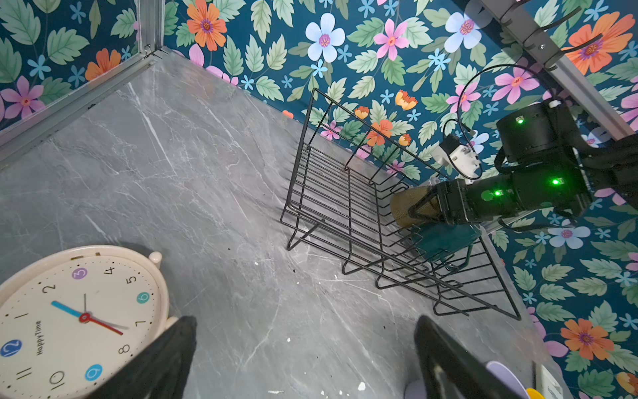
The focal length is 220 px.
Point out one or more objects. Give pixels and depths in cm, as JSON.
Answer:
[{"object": "cream round clock", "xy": [79, 321], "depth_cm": 19.2}]

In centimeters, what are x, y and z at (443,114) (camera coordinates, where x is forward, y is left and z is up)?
(60.0, -37.3, 22.3)

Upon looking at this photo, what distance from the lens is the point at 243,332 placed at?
10.68 inches

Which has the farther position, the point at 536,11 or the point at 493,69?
the point at 493,69

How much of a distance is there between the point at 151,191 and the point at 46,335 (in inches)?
6.91

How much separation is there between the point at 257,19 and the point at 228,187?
0.370m

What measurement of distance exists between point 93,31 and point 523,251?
1252 millimetres

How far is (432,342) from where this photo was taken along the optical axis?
0.080 m

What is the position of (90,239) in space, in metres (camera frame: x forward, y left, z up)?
(0.250, 0.243, -0.039)

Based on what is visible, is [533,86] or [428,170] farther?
[428,170]

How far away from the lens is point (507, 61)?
507 mm

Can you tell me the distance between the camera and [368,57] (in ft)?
1.713

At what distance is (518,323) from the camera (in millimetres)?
586

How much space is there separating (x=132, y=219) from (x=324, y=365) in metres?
0.307

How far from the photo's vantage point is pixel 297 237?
1.272 ft

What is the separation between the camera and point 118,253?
0.226 metres

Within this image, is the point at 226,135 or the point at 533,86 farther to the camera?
the point at 533,86

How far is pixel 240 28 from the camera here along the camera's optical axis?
501mm
